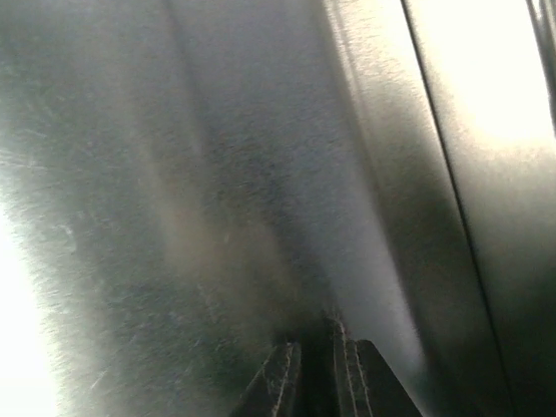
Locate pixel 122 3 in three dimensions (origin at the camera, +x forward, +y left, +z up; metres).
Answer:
(0.095, 0.033, 0.044)

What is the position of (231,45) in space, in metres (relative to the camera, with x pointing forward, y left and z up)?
(0.099, 0.010, 0.037)

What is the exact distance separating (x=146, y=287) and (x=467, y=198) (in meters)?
0.083

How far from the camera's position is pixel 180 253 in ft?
0.331

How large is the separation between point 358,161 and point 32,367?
8.7 centimetres

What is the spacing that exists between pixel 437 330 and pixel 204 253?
0.211 feet

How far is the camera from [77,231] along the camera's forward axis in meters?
0.098

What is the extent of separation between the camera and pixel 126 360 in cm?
10.0

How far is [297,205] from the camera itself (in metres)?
0.104

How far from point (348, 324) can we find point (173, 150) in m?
0.060

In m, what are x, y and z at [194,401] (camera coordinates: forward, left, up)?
(0.103, 0.019, -0.045)

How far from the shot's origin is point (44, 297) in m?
0.097

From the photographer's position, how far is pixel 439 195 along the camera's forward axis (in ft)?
0.357

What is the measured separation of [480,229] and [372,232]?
0.099ft

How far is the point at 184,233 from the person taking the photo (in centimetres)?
10.1

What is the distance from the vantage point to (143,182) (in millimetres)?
99

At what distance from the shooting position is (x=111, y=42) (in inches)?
3.76

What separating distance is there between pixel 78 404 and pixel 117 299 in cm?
2.5
